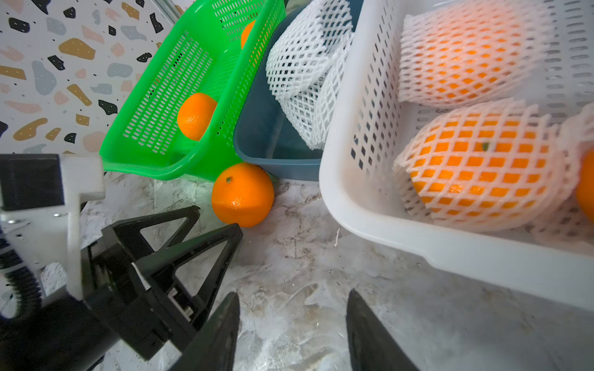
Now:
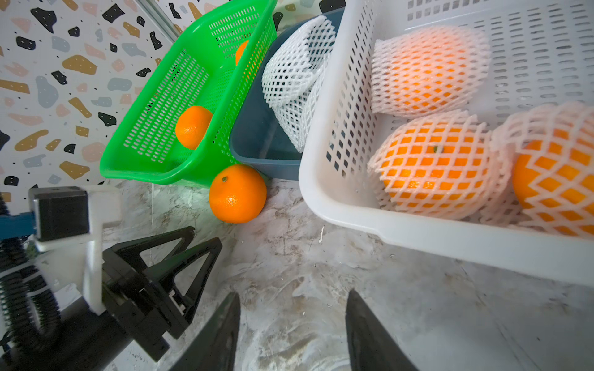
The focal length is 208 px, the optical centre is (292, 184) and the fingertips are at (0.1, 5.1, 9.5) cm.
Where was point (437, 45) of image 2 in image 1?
[484, 20]
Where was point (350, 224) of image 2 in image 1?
[383, 240]
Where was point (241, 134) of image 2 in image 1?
[246, 130]
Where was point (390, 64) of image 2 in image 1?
[424, 43]
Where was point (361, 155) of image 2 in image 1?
[385, 150]
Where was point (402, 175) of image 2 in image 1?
[442, 176]
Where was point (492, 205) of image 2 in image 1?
[548, 213]
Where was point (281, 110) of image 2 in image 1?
[289, 102]
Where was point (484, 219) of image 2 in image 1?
[537, 230]
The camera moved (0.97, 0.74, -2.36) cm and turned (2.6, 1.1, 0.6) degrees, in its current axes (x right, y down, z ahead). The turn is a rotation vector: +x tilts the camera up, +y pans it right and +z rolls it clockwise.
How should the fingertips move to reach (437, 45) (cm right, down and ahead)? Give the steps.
Match in image 1: (484, 20)
Lens distortion: small
With the camera's turn undone = (484, 20) rotated by (-2.6, -1.1, -0.6) degrees = (469, 35)
Shift in x = 469 − 437 = 32 px
Pixels from centre = 469 − 292 = 177 px
Depth = (focal length × move right − pixels from centre × move ahead) ÷ shift = (208 × 0.97 − 177 × (-2.36)) ÷ 32 = (201.76 − (-417.72)) ÷ 32 = 619.48 ÷ 32 = 19.4 cm
Right of the camera ≈ 13.6 cm
Down from the camera ≈ -12.1 cm
From the fingertips = (right, down, depth) − fingertips = (13.6, -12.1, 19.4) − (0.1, 5.1, 9.5) = (13.5, -17.2, 9.9) cm
Would the fingertips close on that exact spot? no
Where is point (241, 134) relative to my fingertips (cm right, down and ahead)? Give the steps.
Match in image 1: (246, 130)
Lens distortion: small
With the camera's turn undone = (246, 130) rotated by (-2.6, -1.1, -0.6) degrees = (242, 140)
Shift in y = 140 − 134 = 6 px, too small to triangulate
Depth by eye ≈ 28.8 cm
Right of the camera ≈ -7.0 cm
Down from the camera ≈ -6.4 cm
From the fingertips = (right, down, depth) − fingertips = (-7.0, -6.4, 28.8) − (0.1, 5.1, 9.5) = (-7.1, -11.5, 19.3) cm
Would the fingertips close on that exact spot? no
